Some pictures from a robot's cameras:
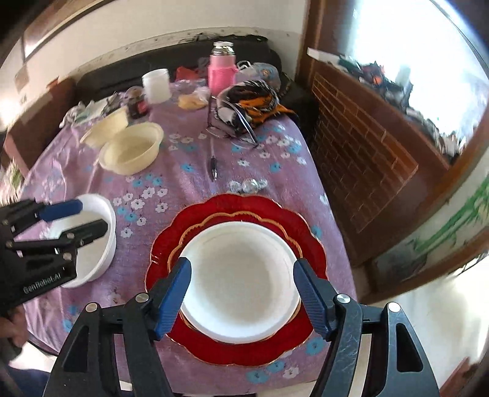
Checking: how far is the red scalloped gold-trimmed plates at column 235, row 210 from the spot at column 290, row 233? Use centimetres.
roughly 7.7 centimetres
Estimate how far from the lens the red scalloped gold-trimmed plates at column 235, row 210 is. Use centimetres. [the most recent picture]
roughly 24.9 centimetres
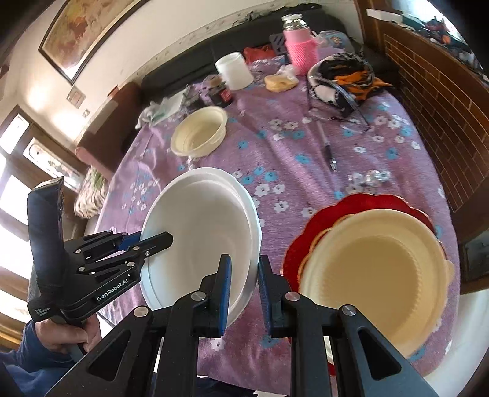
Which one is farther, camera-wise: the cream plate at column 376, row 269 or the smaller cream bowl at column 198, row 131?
the smaller cream bowl
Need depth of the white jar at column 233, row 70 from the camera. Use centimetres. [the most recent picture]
roughly 43.6 centimetres
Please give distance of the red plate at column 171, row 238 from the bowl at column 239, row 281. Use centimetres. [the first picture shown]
roughly 9.8 centimetres
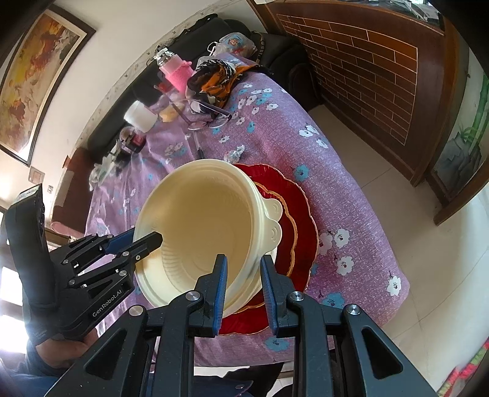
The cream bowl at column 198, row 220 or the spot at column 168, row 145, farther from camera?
the spot at column 168, row 145
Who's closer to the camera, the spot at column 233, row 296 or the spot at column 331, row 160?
the spot at column 233, row 296
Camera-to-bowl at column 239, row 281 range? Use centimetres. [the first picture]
roughly 22.1 centimetres
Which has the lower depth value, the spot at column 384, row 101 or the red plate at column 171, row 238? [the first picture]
the red plate at column 171, row 238
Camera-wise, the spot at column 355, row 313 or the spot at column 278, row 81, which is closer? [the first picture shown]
the spot at column 355, row 313
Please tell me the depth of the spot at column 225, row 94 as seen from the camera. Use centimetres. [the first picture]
roughly 42.3 centimetres
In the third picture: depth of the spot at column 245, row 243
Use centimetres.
roughly 16.8 centimetres
